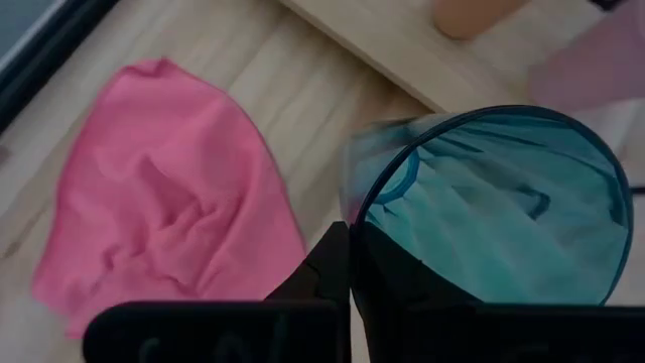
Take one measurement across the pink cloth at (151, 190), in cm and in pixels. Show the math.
True span ~ 18.3 cm
Edge pixels: (57, 210), (275, 166)
Span in the image = sqrt((275 - 57)**2 + (210 - 166)**2) = 222 px
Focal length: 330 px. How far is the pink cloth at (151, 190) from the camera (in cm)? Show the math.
Distance from the camera = focal length * true span / span in the image = 330 * 18.3 / 222 = 27.2 cm
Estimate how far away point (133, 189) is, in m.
0.271
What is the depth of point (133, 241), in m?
0.271
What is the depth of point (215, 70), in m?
0.313
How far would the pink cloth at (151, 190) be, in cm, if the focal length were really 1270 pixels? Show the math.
Distance from the camera = focal length * true span / span in the image = 1270 * 18.3 / 222 = 104.7 cm
